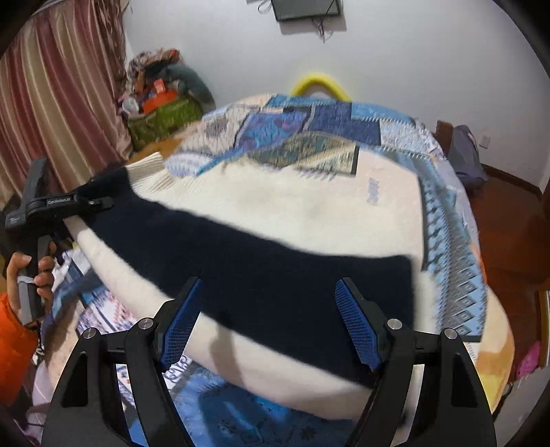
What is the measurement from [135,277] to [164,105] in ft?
5.126

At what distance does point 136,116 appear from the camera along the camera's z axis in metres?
1.295

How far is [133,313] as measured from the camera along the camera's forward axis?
0.512 feet

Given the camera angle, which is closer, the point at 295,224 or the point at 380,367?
the point at 380,367

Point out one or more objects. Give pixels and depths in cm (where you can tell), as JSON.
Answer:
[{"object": "bed", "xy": [457, 220]}, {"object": "cream-and-navy sweater", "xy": [275, 213], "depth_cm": 23.1}]

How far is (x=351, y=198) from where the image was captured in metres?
0.240

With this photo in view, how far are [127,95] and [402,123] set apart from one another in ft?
6.795

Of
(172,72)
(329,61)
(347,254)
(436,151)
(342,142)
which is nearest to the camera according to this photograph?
(347,254)

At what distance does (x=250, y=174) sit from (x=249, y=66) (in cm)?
140.3

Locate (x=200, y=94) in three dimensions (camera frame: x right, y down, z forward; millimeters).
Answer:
(-539, -1068, 1384)

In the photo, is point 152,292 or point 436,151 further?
point 436,151

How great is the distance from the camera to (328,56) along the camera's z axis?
0.955 m

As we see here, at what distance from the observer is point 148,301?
0.498ft

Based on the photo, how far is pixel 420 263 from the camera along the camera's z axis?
0.543 feet

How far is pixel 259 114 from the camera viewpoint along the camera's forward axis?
0.629m

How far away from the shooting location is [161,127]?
131.3 cm

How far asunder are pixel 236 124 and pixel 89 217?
1.725ft

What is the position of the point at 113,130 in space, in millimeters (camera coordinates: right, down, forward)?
(-1348, -853, 1349)
